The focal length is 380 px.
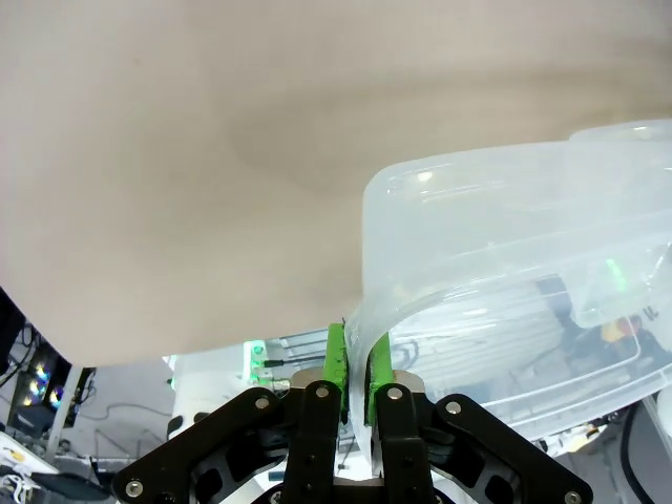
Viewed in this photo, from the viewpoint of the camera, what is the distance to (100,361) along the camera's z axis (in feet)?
1.533

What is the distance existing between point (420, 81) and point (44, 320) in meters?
0.533

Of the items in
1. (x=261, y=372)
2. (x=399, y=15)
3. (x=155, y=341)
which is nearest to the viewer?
(x=399, y=15)

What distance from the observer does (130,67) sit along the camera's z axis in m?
0.243

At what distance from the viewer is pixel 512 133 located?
309mm

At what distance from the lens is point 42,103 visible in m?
0.244

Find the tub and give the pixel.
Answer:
(504, 264)

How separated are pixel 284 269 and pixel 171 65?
223 mm

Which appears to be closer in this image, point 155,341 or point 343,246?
point 343,246

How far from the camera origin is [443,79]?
0.903ft

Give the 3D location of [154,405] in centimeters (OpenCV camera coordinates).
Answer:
(-115.4, 94.4, 211.5)

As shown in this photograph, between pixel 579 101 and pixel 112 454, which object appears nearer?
pixel 579 101

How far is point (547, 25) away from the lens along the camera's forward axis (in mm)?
243

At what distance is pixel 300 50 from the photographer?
0.834 ft

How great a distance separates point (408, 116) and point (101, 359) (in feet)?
1.661

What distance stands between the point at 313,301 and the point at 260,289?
0.060 m

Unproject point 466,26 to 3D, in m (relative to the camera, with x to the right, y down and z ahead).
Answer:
(0.102, -0.180, 0.247)

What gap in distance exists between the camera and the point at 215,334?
442mm
